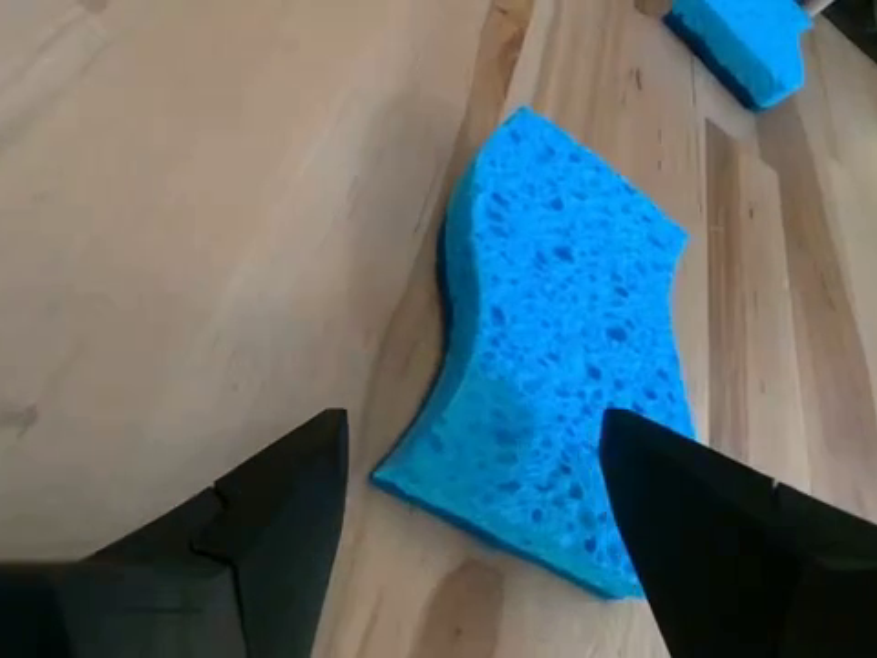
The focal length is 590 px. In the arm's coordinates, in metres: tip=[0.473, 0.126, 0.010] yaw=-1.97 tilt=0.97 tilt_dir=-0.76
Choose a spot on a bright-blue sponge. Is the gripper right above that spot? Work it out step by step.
Bright-blue sponge: at (565, 366)
Going straight down, the gripper lands at: (483, 430)
Error right in the picture ~ 0.021 m
Error up in the picture ~ 0.017 m
Picture right, in the arm's axes = (cos(yaw), sin(yaw)) = (cos(-1.97), sin(-1.97)) = (-0.389, -0.921)
Picture up, in the arm's axes = (-sin(yaw), cos(yaw)) = (0.921, -0.389)
Move = error right * picture right + error up * picture up = 0.021 * (-0.389, -0.921) + 0.017 * (0.921, -0.389) = (0.007, -0.026) m
New position = tip + move = (0.473, 0.126) + (0.007, -0.026) = (0.480, 0.100) m
Distance to move = sqrt(0.007**2 + (-0.026)**2) = 0.027 m
Lined up (within 0.02 m)? 0.027 >= 0.02, so no
